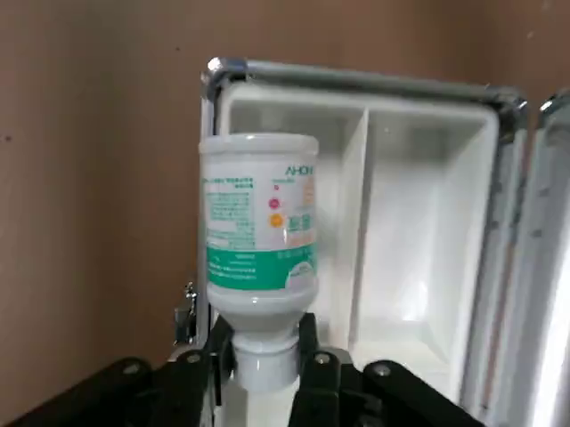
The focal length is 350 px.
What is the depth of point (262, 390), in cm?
13.5
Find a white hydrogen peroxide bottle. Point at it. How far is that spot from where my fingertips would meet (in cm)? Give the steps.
Where the fingertips would meet: pixel (268, 330), depth ≈ 15.6 cm
White hydrogen peroxide bottle: pixel (258, 175), depth ≈ 11.8 cm
Forward = object depth - fingertip depth = 11.8 - 15.6 = -3.8 cm
Right of the fingertips ≈ -0.1 cm
Down from the fingertips ≈ -6.5 cm
Total distance = sqrt(forward^2 + right^2 + down^2) = sqrt((-3.8)^2 + (-0.1)^2 + (-6.5)^2) = 7.5 cm
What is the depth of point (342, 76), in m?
0.158
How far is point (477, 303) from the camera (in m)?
0.192
